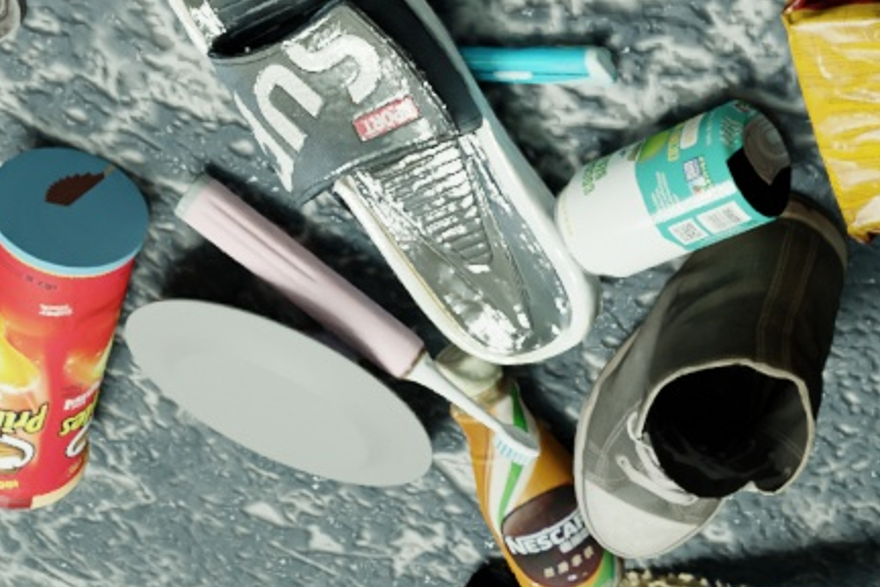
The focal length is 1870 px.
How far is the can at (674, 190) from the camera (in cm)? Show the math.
Edges: (564, 242), (785, 145)
Real size across the view ~ 10.9 cm
Size in the image = sqrt((785 - 564)**2 + (242 - 145)**2) = 241 px
Depth = focal length * real size / size in the image = 1870 * 10.9 / 241 = 84.6 cm
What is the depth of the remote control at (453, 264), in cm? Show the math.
Edges: (367, 172), (502, 363)
Real size across the view ~ 11.6 cm
Size in the image = sqrt((502 - 367)**2 + (363 - 172)**2) = 234 px
Depth = focal length * real size / size in the image = 1870 * 11.6 / 234 = 92.7 cm
